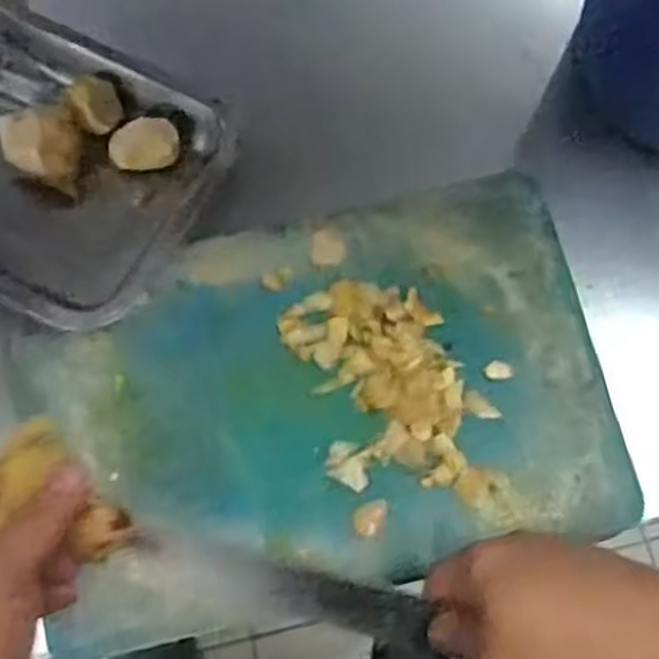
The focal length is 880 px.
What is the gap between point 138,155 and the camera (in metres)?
0.58

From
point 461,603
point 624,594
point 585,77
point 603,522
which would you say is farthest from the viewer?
point 585,77

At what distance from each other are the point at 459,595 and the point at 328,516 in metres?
0.12

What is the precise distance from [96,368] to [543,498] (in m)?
0.28

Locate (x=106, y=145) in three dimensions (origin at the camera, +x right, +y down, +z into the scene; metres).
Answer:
(-0.150, -0.124, 0.592)

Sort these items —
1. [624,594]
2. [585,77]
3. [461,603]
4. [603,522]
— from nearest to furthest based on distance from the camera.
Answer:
[624,594] < [461,603] < [603,522] < [585,77]

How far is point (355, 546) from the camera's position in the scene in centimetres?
52.6

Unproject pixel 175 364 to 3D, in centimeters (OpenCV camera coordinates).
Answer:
(-9.5, 2.1, 55.3)

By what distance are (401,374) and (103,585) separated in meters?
0.21

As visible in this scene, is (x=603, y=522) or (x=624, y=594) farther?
(x=603, y=522)

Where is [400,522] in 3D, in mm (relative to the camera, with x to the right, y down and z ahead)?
(42, 114, 528)

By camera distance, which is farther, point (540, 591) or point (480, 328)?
point (480, 328)

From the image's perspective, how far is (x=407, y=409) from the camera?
54.2 cm

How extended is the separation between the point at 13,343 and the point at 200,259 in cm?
12.6

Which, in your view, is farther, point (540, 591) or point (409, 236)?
point (409, 236)

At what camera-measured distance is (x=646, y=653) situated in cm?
37.9

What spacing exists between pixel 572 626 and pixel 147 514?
0.847ft

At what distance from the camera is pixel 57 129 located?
56.9 cm

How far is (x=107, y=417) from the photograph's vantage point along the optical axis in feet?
1.79

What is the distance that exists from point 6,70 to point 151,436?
0.939 ft

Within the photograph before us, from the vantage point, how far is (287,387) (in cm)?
55.3

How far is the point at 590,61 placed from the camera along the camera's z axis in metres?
0.57

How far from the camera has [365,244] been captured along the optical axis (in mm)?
567
